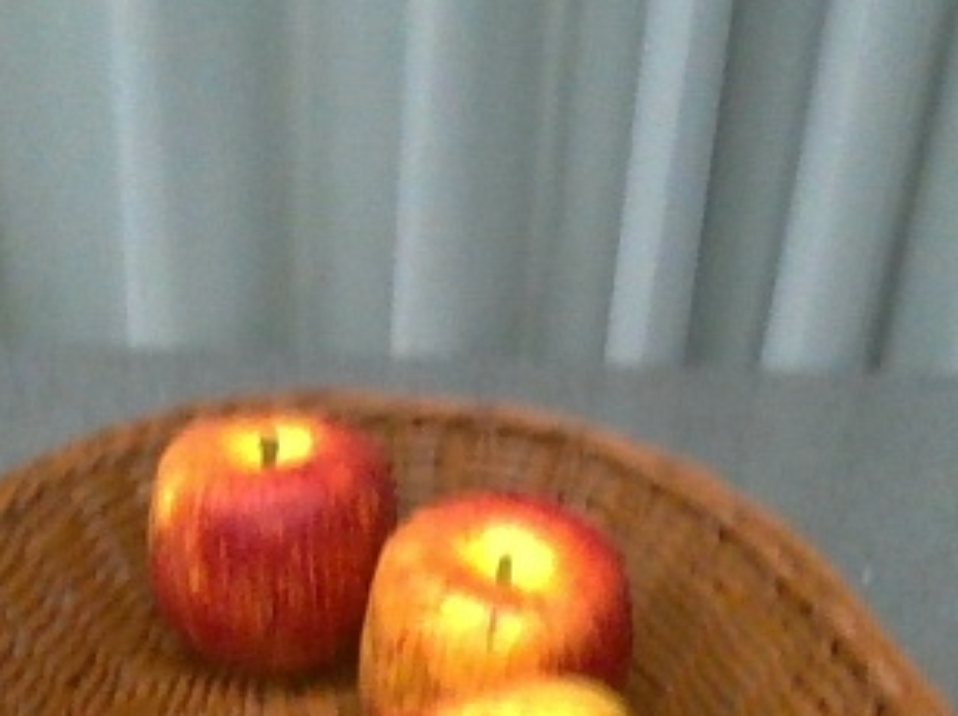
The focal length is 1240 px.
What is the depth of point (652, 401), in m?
0.587
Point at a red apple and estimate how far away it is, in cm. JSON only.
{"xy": [497, 590], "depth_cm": 28.3}
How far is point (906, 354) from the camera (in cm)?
64.4
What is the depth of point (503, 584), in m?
0.290
